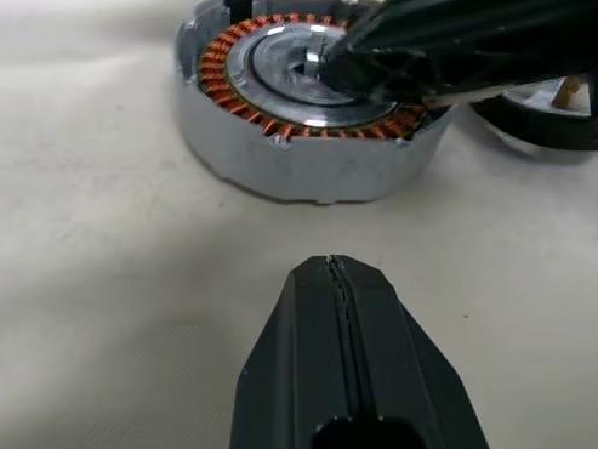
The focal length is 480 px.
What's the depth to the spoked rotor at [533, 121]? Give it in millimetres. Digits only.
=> 174
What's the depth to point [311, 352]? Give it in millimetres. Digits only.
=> 65
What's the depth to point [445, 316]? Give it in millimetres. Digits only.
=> 132
